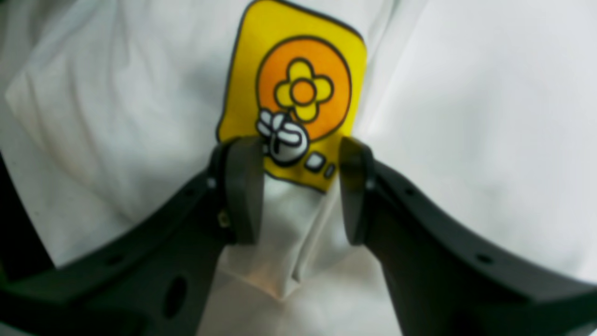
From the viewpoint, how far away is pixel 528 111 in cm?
12.9

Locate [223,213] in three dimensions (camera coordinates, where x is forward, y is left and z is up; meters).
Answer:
(0.089, 0.027, -0.016)

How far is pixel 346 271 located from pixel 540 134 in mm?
121

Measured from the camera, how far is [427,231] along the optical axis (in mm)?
62

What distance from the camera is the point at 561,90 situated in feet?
0.415

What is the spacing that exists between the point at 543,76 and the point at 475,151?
51mm

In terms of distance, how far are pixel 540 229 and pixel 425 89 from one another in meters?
0.090

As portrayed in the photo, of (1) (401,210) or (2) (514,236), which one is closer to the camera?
(1) (401,210)

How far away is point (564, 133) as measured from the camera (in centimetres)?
12.4

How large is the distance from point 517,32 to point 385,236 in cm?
14.0

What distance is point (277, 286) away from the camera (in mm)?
142

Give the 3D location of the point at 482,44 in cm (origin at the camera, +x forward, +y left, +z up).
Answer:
(13.9, -10.0, 6.8)

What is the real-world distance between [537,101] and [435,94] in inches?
1.89

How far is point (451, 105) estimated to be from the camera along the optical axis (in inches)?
5.47

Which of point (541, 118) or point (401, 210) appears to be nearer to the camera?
point (401, 210)

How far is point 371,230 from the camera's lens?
0.091m

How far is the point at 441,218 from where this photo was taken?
0.067 m

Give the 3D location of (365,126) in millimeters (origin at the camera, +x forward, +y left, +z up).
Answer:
(146, -38, 24)

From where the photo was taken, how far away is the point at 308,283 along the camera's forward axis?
0.468 feet

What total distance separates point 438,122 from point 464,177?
32mm
